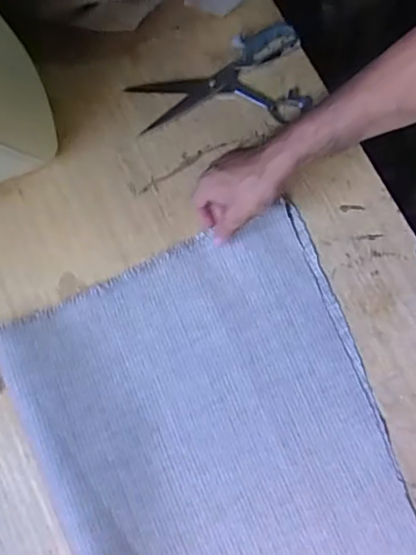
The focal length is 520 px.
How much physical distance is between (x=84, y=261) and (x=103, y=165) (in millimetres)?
131

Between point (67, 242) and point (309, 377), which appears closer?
point (309, 377)

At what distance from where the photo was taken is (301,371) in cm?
60.9

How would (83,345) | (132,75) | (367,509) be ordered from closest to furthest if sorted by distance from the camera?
(367,509) < (83,345) < (132,75)

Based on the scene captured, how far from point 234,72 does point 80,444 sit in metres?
0.505

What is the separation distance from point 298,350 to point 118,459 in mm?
246

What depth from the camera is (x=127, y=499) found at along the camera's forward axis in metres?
0.592

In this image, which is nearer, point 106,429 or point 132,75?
point 106,429

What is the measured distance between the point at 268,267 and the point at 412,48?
29.0cm

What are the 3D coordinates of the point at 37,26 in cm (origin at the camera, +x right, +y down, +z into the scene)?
(-21.9, -32.7, 72.0)

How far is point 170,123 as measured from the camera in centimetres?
70.1

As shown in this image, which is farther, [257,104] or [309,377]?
[257,104]

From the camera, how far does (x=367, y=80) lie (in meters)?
0.468

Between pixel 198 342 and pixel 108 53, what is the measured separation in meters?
0.419

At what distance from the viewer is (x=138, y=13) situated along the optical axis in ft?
2.382

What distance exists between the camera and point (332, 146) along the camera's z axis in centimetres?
52.3

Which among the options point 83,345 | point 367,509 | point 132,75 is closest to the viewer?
point 367,509

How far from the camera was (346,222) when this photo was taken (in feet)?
2.106

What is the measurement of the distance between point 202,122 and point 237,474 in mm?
445

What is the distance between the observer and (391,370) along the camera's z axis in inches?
23.45

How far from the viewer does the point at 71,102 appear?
0.735 m

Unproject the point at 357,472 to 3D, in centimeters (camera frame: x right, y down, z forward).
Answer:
(17.5, 22.6, 57.5)

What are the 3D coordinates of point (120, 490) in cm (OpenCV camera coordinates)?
(-9.9, 24.6, 59.5)
